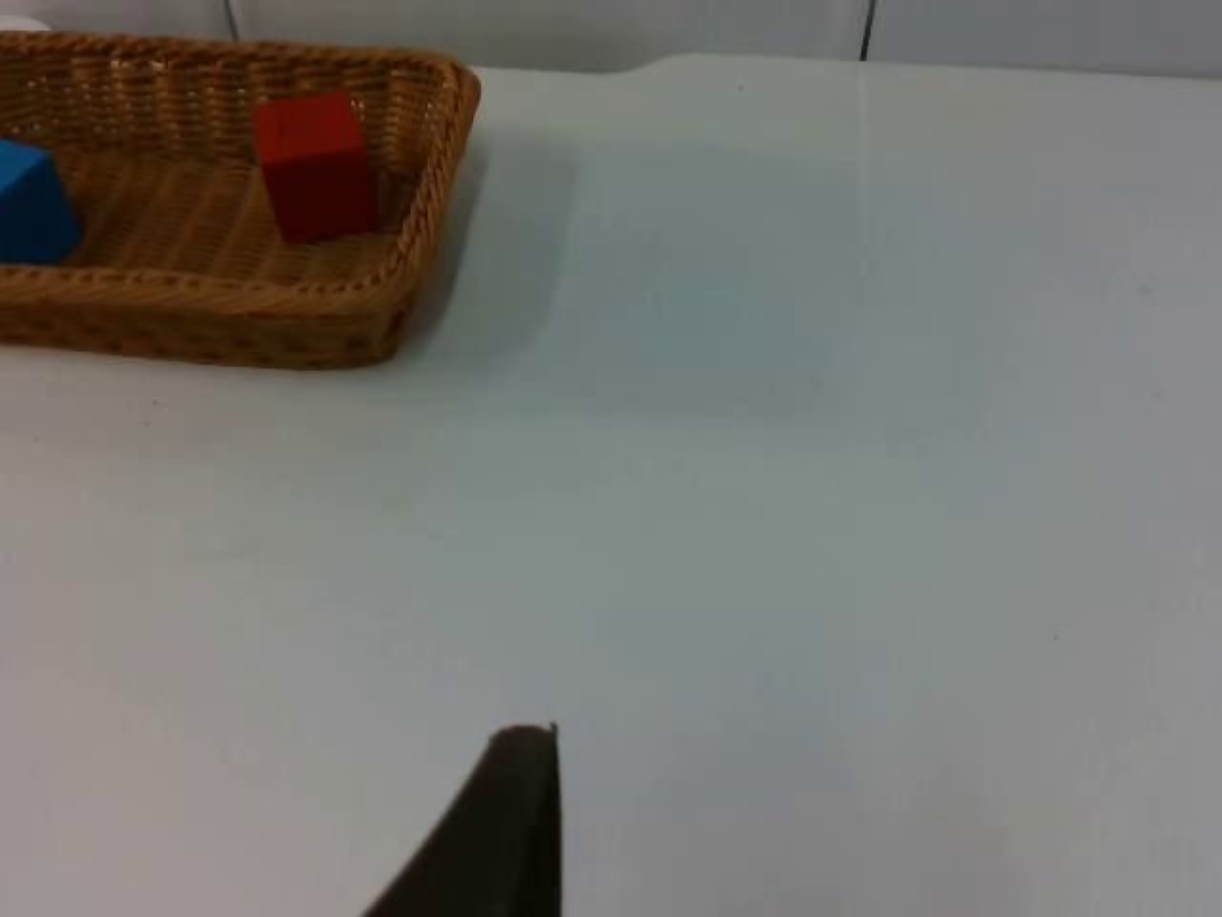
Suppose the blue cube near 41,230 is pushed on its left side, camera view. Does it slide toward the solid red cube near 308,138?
Yes.

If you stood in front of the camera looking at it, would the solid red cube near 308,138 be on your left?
No.

